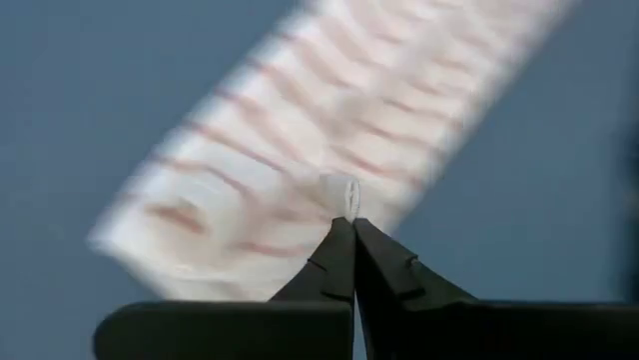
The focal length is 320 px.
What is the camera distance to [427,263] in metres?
0.28

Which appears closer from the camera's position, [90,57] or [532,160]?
[90,57]

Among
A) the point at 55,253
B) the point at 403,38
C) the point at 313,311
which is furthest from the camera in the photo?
the point at 403,38

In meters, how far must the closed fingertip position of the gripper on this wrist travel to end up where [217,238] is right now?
0.14

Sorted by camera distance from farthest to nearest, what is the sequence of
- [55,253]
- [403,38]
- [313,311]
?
[403,38]
[55,253]
[313,311]

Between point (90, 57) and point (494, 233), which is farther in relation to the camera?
point (494, 233)

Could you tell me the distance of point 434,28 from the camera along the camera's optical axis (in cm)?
29.0

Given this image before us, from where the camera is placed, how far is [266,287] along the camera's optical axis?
23.3cm

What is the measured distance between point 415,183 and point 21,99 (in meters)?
0.28

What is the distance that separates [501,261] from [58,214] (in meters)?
0.35

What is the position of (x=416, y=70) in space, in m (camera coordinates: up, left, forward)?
(0.101, -0.085, 0.288)

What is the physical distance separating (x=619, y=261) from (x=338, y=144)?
0.35 meters

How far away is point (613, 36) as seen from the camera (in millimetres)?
382

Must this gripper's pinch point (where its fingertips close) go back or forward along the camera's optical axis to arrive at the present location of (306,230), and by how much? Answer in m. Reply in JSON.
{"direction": "forward", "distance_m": 0.134}

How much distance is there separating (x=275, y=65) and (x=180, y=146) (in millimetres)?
93

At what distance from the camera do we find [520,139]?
322 millimetres

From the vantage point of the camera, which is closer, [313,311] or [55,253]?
[313,311]

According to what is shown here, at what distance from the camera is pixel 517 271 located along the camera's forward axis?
12.18 inches

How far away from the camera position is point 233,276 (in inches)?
8.94

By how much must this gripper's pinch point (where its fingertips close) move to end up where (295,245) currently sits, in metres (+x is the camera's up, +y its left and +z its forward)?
(-0.027, 0.030, 0.131)

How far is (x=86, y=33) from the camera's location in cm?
21.1

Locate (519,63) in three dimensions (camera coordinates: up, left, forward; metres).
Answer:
(0.123, -0.203, 0.329)

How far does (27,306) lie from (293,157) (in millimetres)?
186

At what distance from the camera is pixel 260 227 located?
0.767ft

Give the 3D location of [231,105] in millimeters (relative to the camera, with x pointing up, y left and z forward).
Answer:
(56, 66, 232)

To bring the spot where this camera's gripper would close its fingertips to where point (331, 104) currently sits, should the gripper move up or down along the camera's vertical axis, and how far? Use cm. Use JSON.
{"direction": "up", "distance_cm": 8.1}

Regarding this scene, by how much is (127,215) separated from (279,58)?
15.5 centimetres
